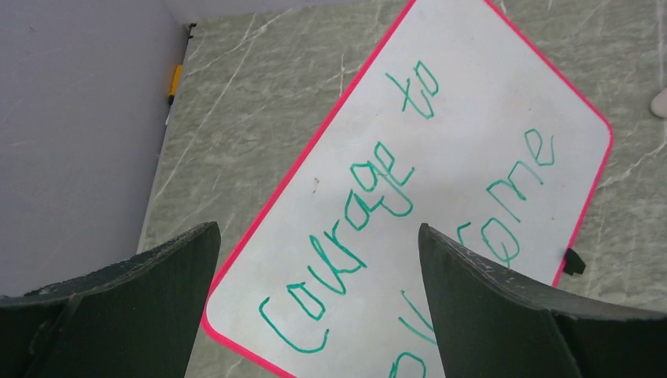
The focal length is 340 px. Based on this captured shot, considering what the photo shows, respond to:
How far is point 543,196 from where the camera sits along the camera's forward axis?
1.192ft

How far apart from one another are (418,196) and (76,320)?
0.28 m

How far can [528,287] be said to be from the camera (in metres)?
0.08

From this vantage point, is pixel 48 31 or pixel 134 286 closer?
pixel 134 286

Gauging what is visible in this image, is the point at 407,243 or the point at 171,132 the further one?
the point at 171,132

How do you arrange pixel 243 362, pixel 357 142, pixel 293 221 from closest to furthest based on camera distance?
pixel 293 221 → pixel 357 142 → pixel 243 362

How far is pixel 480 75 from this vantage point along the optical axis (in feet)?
1.15

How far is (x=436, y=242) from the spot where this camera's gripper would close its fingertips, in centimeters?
5.2

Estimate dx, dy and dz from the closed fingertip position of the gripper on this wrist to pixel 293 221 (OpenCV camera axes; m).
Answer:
(-0.025, 0.007, 0.124)

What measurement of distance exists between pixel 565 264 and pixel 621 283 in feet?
0.25

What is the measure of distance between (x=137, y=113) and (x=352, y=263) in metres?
0.44

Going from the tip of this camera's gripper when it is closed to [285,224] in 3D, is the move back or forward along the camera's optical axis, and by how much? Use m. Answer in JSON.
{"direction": "forward", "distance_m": 0.122}

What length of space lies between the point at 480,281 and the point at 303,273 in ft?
0.66

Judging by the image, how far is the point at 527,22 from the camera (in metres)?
0.53

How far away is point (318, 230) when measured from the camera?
0.918 feet

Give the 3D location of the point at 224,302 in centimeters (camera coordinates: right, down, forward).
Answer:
(-8.0, 8.3, 25.1)

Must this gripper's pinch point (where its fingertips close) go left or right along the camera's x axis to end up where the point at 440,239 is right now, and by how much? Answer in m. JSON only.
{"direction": "right", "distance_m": 0.044}

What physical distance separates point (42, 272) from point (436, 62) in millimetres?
480

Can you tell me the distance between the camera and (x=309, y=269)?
0.900ft

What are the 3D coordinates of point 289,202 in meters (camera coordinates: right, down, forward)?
(-0.035, 0.009, 0.274)

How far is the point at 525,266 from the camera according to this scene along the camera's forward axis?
1.140 ft

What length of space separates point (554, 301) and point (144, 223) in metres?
0.55

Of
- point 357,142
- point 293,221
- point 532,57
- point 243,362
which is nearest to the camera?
point 293,221

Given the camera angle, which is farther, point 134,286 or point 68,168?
point 68,168

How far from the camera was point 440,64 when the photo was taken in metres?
0.34

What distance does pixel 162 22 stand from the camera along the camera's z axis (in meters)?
0.60

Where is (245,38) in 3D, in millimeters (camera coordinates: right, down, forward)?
(-156, -274, 606)
